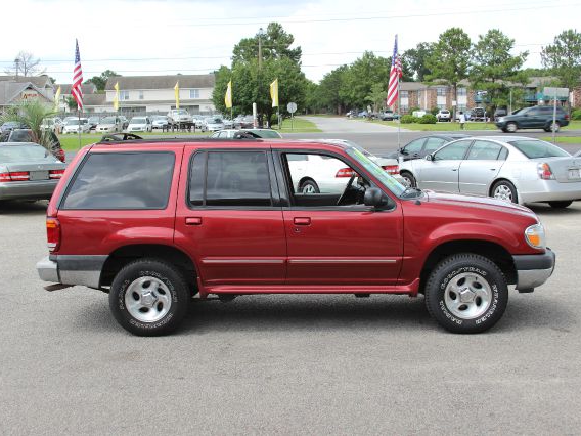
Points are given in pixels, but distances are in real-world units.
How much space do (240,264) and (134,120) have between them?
198 feet

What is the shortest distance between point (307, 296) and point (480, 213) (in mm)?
2385

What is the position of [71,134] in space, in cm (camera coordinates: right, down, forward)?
(-1865, -708, 6529)

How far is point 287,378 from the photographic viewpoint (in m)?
5.57

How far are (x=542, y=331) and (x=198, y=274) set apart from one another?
306 cm

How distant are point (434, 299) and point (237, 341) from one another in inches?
68.0

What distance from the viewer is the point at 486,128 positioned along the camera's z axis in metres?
60.6

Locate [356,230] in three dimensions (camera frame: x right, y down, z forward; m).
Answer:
(0.56, 0.11, 6.57)

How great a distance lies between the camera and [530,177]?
1463cm

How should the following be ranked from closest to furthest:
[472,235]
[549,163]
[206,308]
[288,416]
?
[288,416] → [472,235] → [206,308] → [549,163]

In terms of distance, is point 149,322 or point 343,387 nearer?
point 343,387

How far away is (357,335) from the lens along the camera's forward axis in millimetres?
6712

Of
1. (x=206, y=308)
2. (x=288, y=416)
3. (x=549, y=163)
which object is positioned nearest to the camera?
(x=288, y=416)

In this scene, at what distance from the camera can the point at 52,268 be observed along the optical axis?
6.78 metres

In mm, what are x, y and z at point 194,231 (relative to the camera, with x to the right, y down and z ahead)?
(-824, 119, 6620)

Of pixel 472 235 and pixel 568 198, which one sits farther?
pixel 568 198

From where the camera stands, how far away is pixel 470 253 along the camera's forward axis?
6752 mm

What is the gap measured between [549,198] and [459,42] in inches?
2572

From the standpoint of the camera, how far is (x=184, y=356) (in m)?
6.17

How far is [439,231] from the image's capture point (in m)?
6.56

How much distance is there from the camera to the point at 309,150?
6805 mm

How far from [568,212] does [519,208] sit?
364 inches

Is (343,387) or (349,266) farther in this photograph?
(349,266)
